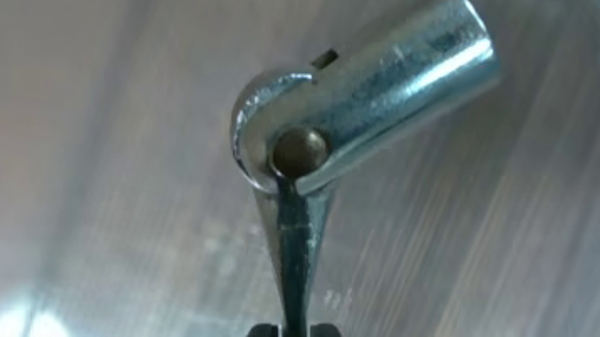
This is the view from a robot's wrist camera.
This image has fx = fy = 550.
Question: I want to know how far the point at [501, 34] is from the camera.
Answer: around 17.8 centimeters

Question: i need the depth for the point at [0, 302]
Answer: around 18.6 centimeters

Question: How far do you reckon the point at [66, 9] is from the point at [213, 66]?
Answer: around 5.3 centimeters

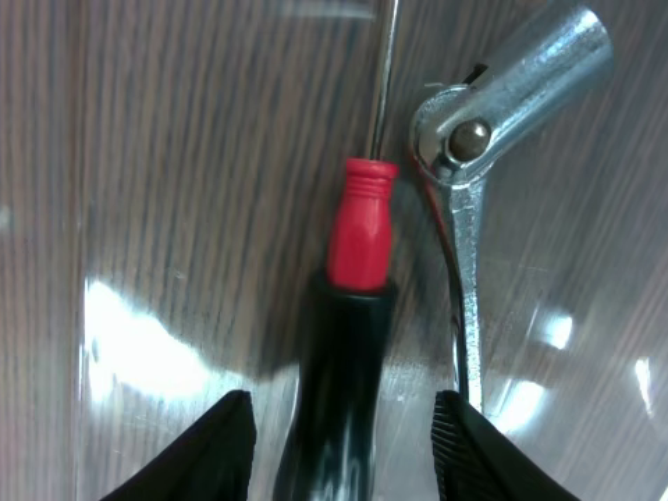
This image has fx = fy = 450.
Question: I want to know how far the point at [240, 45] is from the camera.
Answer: around 8.6 centimeters

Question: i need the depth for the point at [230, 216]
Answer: around 9.7 centimeters

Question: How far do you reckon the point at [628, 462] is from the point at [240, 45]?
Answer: around 14.7 centimeters

